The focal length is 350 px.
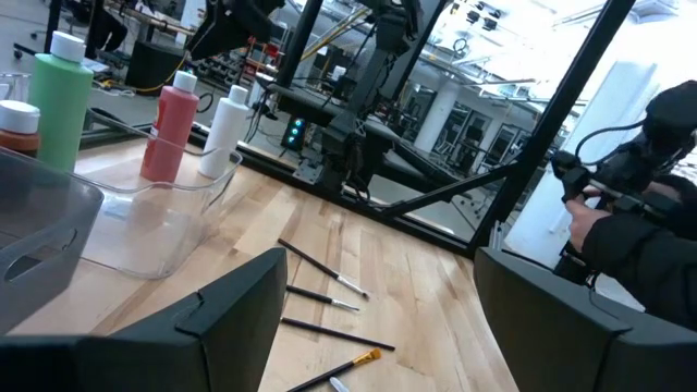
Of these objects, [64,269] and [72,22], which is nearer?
[64,269]

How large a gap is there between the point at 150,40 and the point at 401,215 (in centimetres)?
398.5

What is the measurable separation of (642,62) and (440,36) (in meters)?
2.12

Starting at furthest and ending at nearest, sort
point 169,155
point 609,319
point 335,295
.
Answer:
1. point 169,155
2. point 335,295
3. point 609,319

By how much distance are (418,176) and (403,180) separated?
52 mm

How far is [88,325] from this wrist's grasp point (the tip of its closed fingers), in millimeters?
268

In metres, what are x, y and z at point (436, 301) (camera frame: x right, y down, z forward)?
(0.128, 0.154, 0.533)

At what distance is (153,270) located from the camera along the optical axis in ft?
1.11

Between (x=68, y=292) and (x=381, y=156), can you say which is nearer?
(x=68, y=292)

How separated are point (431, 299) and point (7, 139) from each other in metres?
0.52

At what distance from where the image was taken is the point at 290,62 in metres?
1.09

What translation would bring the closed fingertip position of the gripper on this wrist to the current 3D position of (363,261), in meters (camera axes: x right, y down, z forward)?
(0.008, 0.079, 0.447)

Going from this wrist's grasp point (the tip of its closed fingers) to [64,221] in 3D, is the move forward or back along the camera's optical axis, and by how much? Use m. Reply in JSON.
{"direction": "forward", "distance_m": 0.132}

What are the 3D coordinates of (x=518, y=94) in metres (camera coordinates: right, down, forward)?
(2.026, -1.277, 4.246)

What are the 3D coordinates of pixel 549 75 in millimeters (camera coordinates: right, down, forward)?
(2333, -1462, 4126)

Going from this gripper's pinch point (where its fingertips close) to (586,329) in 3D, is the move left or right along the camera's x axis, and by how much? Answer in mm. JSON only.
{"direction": "right", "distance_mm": 33}

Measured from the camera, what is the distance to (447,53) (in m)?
4.42

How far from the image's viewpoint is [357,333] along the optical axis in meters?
0.39

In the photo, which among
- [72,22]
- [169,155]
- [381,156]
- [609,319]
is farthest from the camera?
[72,22]

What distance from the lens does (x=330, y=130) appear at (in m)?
0.72

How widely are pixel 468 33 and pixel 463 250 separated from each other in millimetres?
4319

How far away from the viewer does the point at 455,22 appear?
433.4cm

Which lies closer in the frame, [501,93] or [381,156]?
[381,156]

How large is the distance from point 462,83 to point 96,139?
171.71 inches

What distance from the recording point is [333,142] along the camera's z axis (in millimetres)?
725

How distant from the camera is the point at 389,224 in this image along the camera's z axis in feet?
2.53

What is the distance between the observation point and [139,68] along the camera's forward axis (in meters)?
3.47
